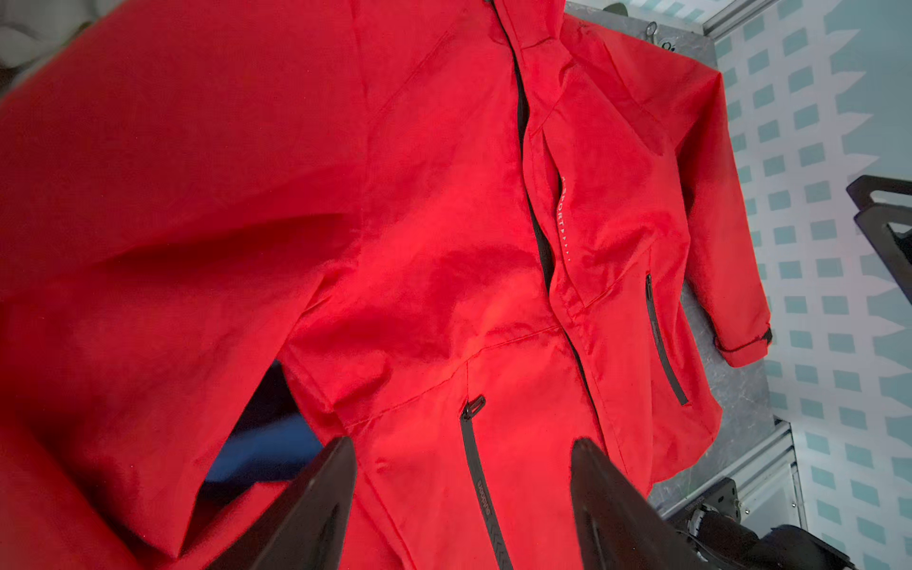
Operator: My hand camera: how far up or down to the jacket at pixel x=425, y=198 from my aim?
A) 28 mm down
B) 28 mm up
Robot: B
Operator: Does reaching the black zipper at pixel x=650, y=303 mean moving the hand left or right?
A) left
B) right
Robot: B
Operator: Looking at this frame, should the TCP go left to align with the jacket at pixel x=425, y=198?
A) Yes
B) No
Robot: A
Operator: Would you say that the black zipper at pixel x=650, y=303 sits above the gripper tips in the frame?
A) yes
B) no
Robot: A
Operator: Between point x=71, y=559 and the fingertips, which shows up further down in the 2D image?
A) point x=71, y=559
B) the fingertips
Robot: A
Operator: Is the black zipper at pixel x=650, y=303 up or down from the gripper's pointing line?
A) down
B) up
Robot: A
